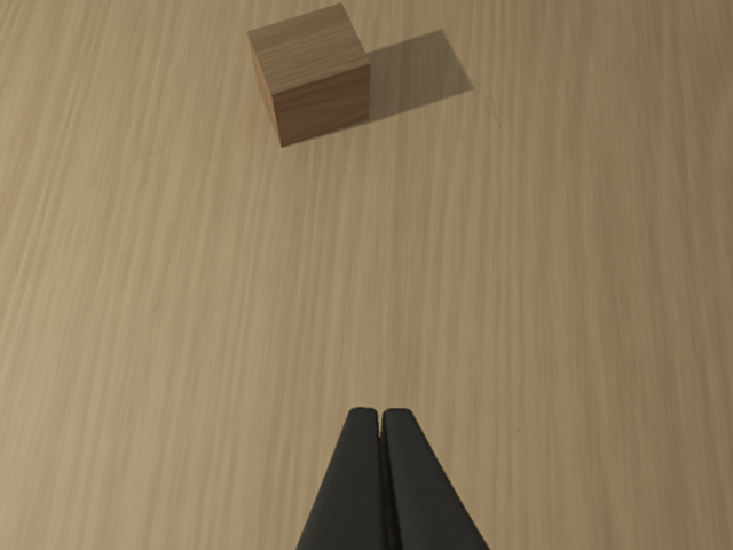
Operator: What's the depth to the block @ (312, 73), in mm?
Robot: 344 millimetres
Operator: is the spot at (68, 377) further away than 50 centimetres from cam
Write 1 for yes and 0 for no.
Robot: 0
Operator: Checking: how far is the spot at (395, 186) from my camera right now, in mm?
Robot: 376 millimetres
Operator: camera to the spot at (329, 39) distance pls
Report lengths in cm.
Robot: 35.3 centimetres
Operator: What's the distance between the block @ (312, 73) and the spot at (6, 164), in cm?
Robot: 18.7 centimetres
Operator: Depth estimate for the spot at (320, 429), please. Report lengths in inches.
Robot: 12.8 inches
